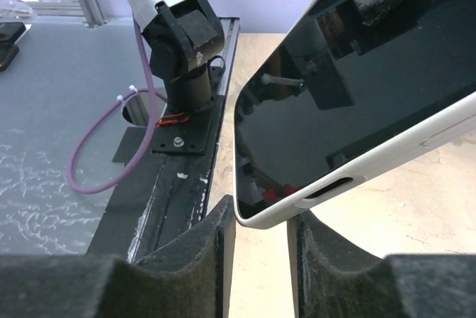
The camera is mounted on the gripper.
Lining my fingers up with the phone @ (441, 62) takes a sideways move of 0.04 m to the right.
